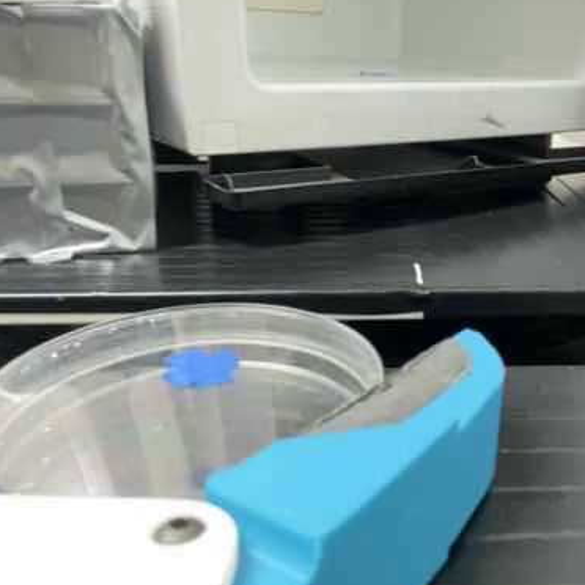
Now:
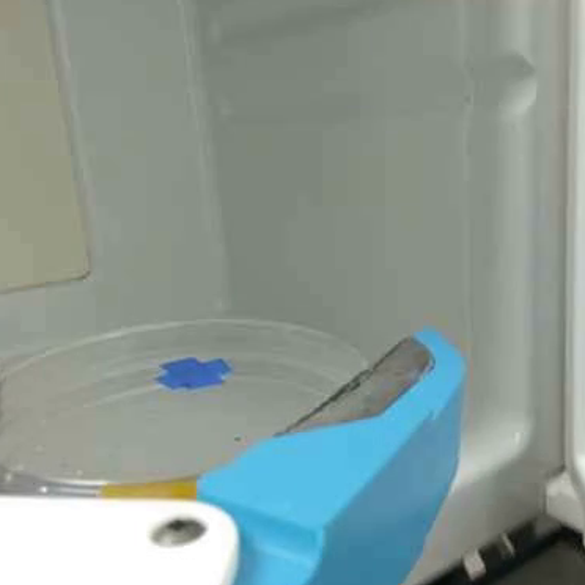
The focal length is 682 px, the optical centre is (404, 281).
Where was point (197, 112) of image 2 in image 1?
out of view
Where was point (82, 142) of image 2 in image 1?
out of view
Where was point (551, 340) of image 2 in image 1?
out of view
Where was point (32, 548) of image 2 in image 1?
on the gripper
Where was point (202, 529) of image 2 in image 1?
on the gripper
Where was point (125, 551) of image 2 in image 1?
on the gripper
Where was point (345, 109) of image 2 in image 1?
out of view
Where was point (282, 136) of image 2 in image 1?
out of view
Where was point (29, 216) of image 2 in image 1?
out of view
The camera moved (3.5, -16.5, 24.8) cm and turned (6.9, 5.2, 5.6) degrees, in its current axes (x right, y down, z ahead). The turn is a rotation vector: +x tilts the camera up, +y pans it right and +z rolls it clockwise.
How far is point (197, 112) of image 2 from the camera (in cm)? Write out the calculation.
Same point in image 1: out of view, so can't triangulate
Depth ≈ 44.8 cm
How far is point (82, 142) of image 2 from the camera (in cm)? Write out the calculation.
Same point in image 1: out of view, so can't triangulate
Depth ≈ 41.0 cm
